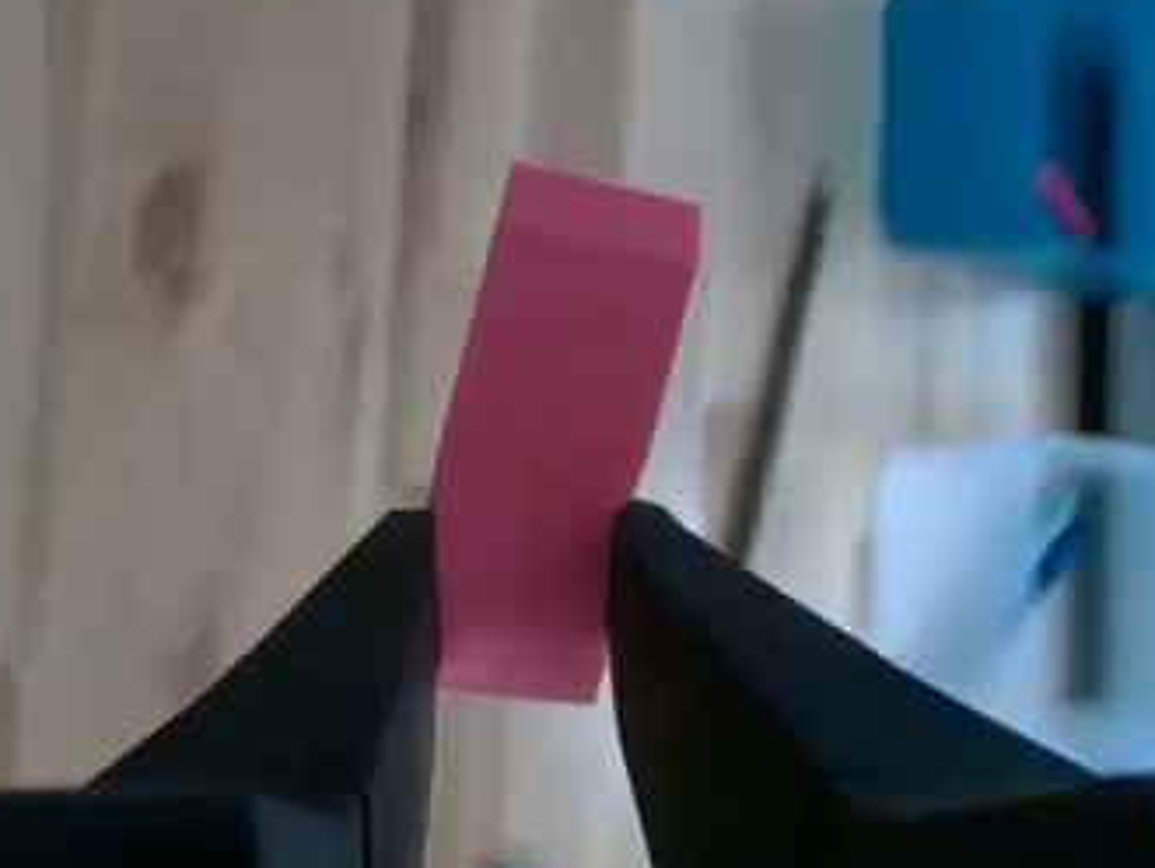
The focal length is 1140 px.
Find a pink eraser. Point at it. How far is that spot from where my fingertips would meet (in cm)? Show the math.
Where the fingertips would meet: pixel (534, 556), depth: about 10.9 cm
Pink eraser: pixel (593, 253), depth: about 10.0 cm
Forward = object depth - fingertip depth = 10.0 - 10.9 = -0.9 cm
Right of the fingertips: about 0.4 cm
Down from the fingertips: about -2.8 cm
Straight-line distance = sqrt(forward^2 + right^2 + down^2) = sqrt((-0.9)^2 + 0.4^2 + (-2.8)^2) = 3.0 cm
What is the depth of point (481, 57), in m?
0.329
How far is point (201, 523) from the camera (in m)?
0.273
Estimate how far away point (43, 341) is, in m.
0.252
